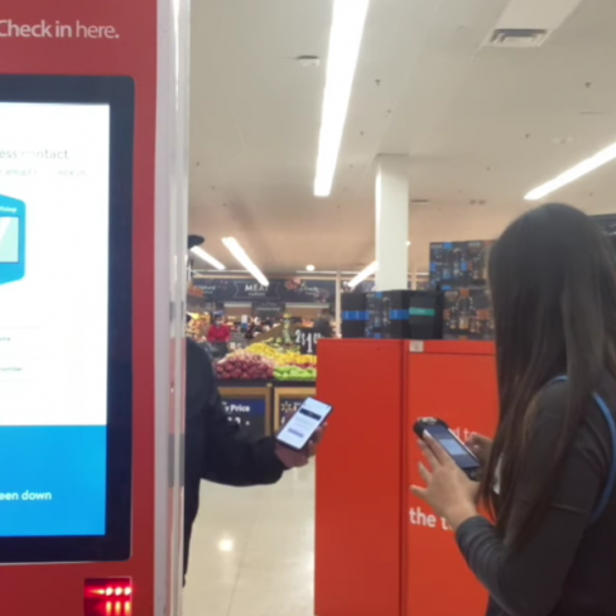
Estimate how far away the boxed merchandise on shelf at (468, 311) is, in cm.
454.7
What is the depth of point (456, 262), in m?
4.625
